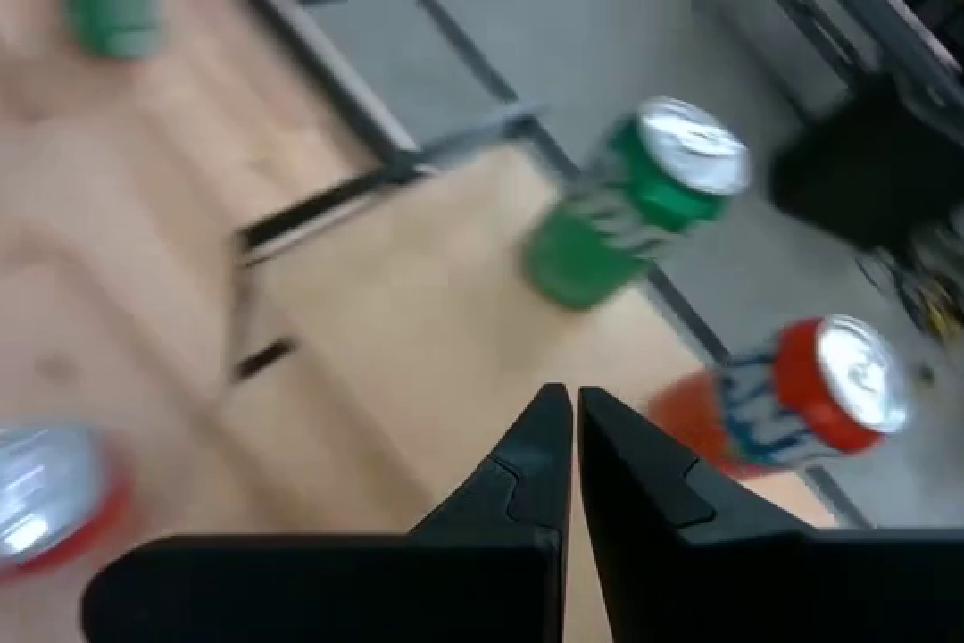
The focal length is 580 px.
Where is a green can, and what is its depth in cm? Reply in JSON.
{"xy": [632, 204], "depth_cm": 26.7}
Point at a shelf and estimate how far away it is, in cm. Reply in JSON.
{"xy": [409, 306], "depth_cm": 30.7}
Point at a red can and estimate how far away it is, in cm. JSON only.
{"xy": [802, 402], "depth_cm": 25.0}
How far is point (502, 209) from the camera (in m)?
0.364
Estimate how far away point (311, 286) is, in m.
0.288
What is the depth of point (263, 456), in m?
0.379
